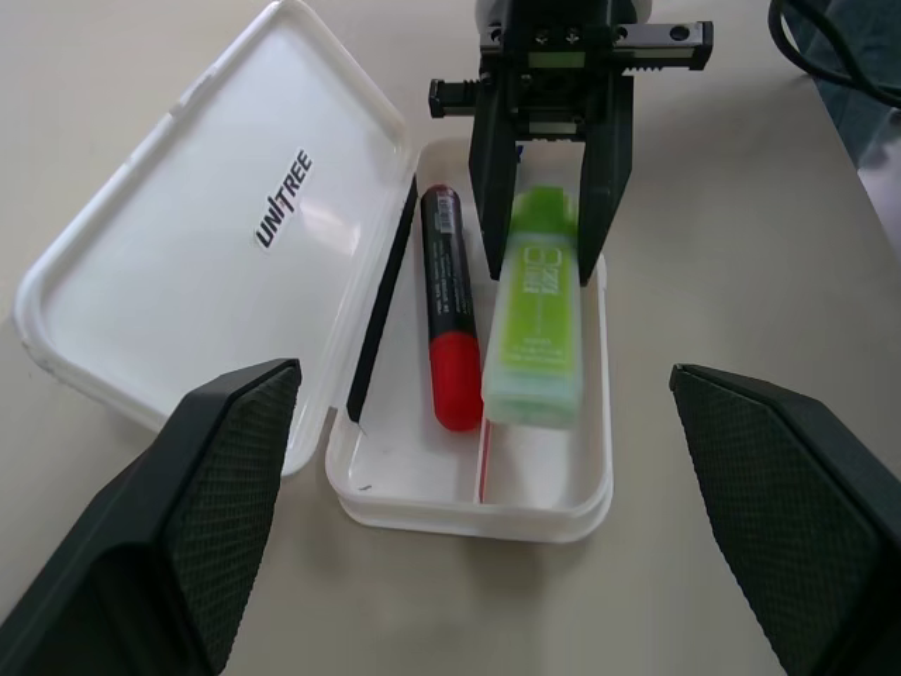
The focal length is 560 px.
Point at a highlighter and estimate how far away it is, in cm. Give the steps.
Location: (537, 309)
Edges: (495, 302), (581, 310)
Size in the image = sqrt((581 - 495)**2 + (310 - 302)**2) = 86 px
True size ~ 2.6 cm
Depth = focal length * true size / size in the image = 560 * 2.6 / 86 = 16.9 cm
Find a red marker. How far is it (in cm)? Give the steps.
Location: (449, 303)
Edges: (427, 309), (472, 307)
Size in the image = sqrt((472 - 427)**2 + (309 - 307)**2) = 45 px
True size ~ 1.8 cm
Depth = focal length * true size / size in the image = 560 * 1.8 / 45 = 22.4 cm
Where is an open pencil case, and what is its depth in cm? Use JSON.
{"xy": [569, 510], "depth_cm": 17.0}
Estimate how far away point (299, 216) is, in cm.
20.7
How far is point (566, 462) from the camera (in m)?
0.188
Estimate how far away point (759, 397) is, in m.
0.076
